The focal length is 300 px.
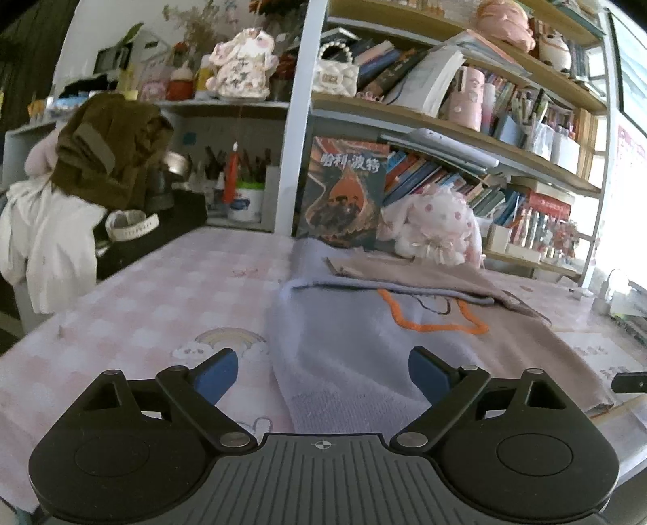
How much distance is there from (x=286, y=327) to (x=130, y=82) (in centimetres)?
107.0

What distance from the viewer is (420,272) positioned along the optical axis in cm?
47.7

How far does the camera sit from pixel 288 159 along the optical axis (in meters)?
0.614

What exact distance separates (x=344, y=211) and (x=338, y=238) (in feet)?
0.197

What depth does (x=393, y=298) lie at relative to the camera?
1.222ft

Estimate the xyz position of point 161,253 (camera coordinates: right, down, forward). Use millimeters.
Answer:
(-265, -41, 442)

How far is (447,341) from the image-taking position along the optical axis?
29.4 centimetres

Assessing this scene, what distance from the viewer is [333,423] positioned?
0.559 feet

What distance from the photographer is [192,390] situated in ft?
0.256

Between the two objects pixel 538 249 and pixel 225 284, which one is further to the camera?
pixel 538 249

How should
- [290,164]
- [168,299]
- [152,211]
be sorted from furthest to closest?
[290,164] → [152,211] → [168,299]

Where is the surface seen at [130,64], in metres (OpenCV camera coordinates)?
(-0.717, -0.792, 0.727)

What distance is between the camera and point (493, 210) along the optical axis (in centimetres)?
73.9

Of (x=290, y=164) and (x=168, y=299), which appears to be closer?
(x=168, y=299)

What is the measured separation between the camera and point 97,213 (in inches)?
16.05

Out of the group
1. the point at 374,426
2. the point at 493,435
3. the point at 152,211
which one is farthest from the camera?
the point at 152,211

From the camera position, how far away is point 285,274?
0.446m

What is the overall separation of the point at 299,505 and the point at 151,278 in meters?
0.383

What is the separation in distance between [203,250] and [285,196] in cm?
23.2

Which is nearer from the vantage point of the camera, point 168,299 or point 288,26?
point 168,299

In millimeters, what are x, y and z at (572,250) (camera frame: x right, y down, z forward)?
(803, -90, 729)

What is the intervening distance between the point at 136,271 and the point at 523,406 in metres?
0.434

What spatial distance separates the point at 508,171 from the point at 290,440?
1028mm
